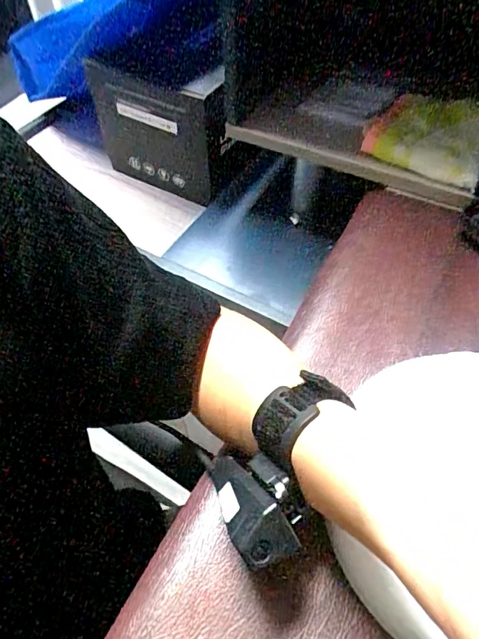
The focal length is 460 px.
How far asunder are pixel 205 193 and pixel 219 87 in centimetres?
19.3

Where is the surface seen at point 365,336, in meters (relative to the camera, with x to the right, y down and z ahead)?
(0.110, 0.015, 0.404)

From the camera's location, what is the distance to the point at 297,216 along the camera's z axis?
25.67 inches

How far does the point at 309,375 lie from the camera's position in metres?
0.265

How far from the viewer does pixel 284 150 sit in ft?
1.869

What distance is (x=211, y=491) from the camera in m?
0.322

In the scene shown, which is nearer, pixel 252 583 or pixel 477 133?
pixel 252 583

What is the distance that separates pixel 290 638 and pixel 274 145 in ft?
1.660

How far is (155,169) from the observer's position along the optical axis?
2.388 ft

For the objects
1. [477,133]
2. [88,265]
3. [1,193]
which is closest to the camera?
[1,193]

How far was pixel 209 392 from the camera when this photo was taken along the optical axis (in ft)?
1.085

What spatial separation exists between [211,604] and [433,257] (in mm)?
365

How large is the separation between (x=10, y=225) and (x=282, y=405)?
0.680 ft

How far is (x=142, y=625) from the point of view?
0.906ft

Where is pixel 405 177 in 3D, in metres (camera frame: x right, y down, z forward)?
(0.191, -0.164, 0.532)

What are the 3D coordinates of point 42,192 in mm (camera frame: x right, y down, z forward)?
(-118, -76, 276)

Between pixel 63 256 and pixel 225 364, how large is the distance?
5.30 inches

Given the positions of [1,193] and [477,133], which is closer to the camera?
[1,193]

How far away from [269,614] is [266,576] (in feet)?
0.065

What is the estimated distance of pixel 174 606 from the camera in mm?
282

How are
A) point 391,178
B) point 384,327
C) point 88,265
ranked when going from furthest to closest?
1. point 391,178
2. point 384,327
3. point 88,265

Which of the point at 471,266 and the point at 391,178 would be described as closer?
the point at 471,266

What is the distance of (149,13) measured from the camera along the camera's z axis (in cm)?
66.3
